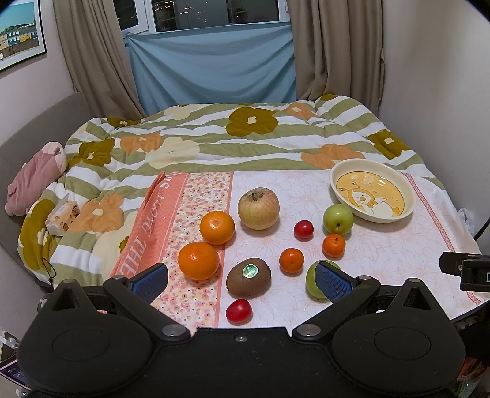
Q: Counting pixel columns from the left edge, does the cloth @ x=94, y=80 come after the middle column?
A: yes B: no
A: B: no
Q: If an outpainting tool extended the scene outward past the green apple @ x=337, y=217, away from the kiwi @ x=249, y=278, which border would grow, left or right?
A: right B: left
A: A: right
